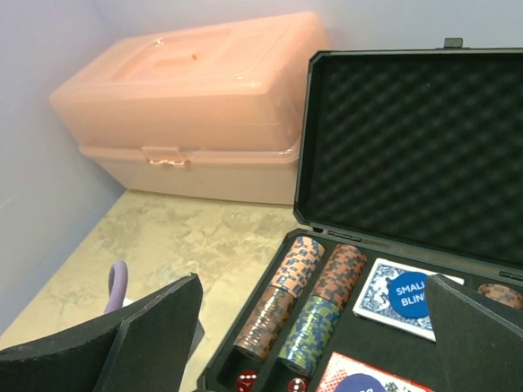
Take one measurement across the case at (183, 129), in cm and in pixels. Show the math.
True span ≈ 26.6 cm
Edges: (178, 194), (193, 28)
Span in the image = √((193 - 178)² + (194 - 28)²) = 167 px
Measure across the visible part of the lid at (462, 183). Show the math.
True span ≈ 20.9 cm
Edges: (447, 257), (491, 49)
Span in the image = √((491 - 447)² + (257 - 49)²) = 213 px
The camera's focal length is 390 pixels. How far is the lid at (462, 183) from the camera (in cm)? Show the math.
Distance = focal length × true span / span in the image = 390 × 20.9 / 213 = 38.3 cm
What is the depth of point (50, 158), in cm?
64.1
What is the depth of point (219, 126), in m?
0.496
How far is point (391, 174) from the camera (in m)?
0.441
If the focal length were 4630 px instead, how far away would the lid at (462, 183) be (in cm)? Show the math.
Distance = focal length × true span / span in the image = 4630 × 20.9 / 213 = 454.3 cm
